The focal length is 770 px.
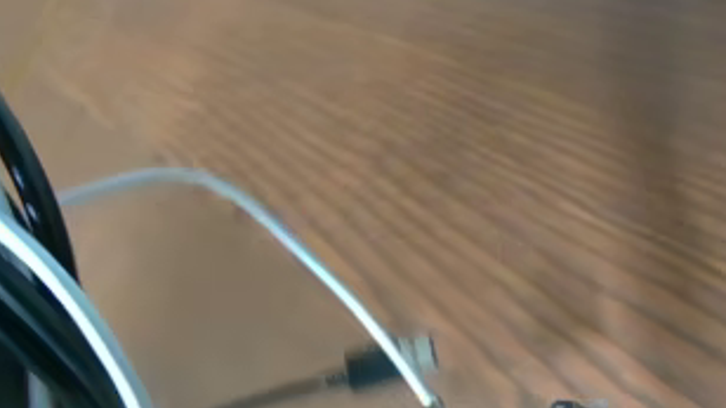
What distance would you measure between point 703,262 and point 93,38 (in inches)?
25.17

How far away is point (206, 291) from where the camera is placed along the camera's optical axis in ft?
1.58

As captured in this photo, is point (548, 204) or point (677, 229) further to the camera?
point (548, 204)

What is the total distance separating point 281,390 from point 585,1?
24.9cm

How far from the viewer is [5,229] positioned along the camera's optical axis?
5.38 inches

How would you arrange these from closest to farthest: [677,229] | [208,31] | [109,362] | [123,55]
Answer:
[109,362], [677,229], [208,31], [123,55]

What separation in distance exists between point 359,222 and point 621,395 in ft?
0.56

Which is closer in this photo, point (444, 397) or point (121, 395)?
point (121, 395)

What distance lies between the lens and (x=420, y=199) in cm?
39.0

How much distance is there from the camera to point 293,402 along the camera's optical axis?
0.40 meters

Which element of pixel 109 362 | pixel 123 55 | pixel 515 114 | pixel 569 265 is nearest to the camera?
pixel 109 362

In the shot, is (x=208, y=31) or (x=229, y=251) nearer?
(x=229, y=251)

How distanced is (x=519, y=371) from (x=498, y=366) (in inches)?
0.42

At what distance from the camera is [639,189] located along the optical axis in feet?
1.03

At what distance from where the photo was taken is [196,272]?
49.7 centimetres

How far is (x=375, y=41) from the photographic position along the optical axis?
0.46 metres

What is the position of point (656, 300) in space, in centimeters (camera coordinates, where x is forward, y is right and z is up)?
(29.3, 11.1, -3.7)

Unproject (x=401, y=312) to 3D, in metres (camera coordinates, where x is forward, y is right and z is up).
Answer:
(0.372, 0.018, -0.053)

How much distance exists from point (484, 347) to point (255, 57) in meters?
0.29

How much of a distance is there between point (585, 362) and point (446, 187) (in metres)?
0.12

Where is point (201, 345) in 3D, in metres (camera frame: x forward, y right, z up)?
(0.466, -0.099, -0.087)

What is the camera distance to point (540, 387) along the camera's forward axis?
311mm

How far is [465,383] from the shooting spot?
0.34 m
